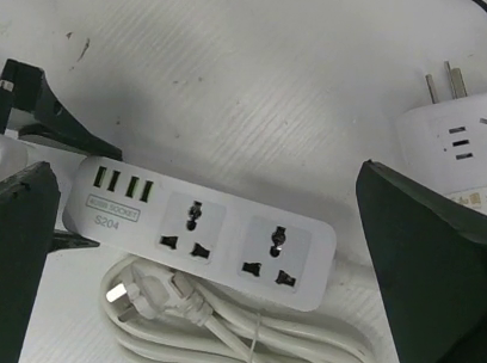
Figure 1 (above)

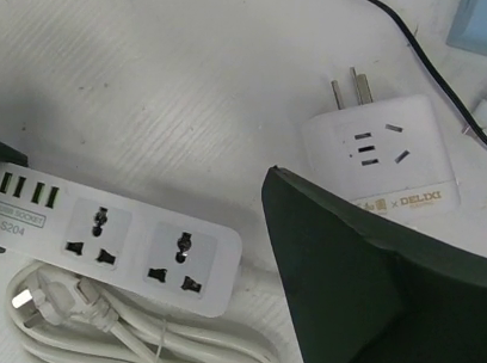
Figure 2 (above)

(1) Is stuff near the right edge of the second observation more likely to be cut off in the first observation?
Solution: yes
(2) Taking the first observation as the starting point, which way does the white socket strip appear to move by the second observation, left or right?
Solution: left
